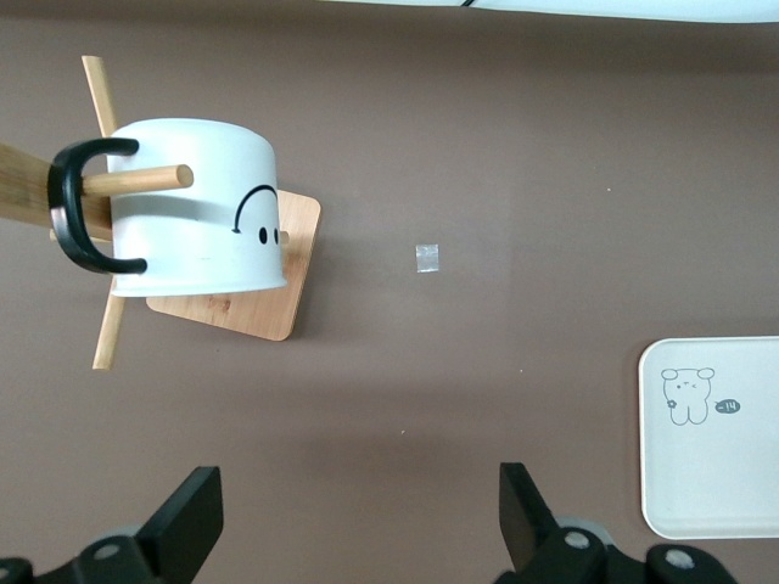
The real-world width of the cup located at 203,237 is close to 10.6 centimetres.
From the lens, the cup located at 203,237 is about 23.3 centimetres away.
